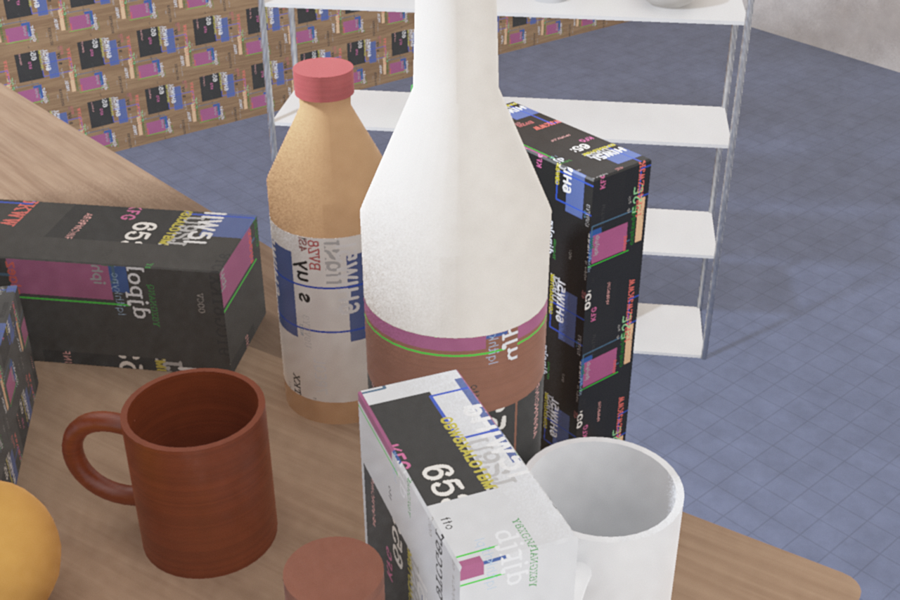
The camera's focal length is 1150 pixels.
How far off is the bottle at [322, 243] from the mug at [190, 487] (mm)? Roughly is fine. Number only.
144

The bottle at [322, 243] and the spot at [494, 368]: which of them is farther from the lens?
bottle at [322, 243]

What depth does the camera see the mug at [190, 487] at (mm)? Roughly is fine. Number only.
514

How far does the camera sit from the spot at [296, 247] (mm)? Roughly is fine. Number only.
594

